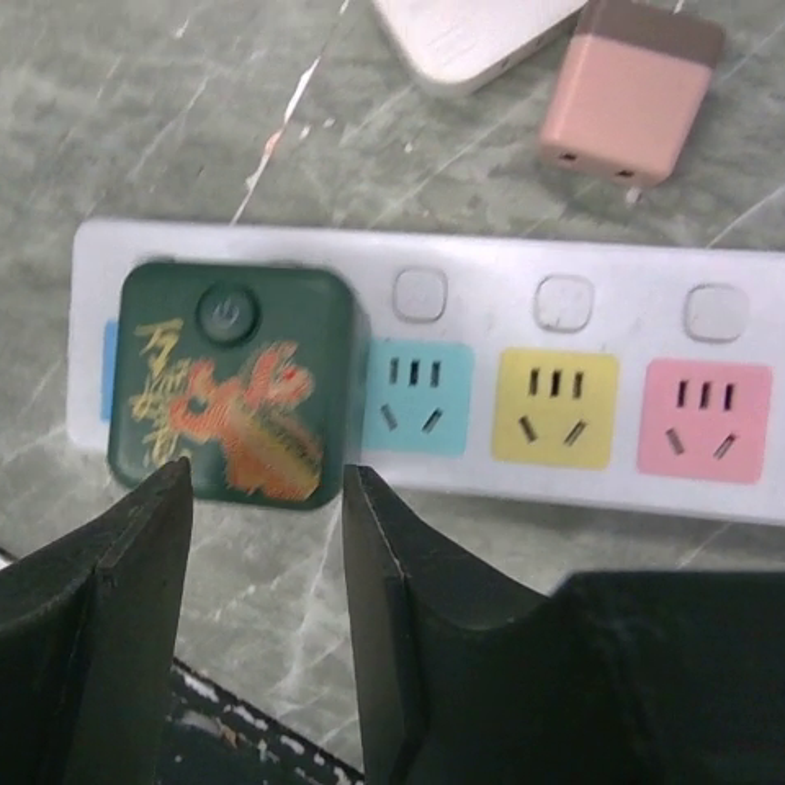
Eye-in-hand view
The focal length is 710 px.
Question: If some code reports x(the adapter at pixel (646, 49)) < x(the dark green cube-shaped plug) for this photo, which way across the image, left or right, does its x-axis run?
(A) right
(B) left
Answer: B

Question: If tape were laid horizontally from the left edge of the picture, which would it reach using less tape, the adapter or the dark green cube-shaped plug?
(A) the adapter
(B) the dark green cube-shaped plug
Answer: B

